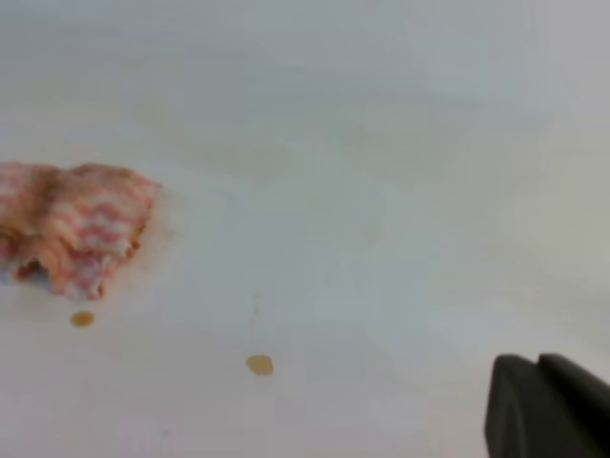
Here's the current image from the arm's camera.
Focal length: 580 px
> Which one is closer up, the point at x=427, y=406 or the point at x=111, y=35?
the point at x=427, y=406
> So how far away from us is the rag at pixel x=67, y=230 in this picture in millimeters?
321 millimeters
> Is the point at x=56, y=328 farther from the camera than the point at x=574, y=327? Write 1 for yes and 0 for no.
0
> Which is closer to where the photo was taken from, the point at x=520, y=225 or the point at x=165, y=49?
the point at x=520, y=225
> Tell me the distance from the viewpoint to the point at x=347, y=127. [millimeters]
510 millimeters
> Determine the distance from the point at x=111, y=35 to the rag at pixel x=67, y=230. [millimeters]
317 millimeters
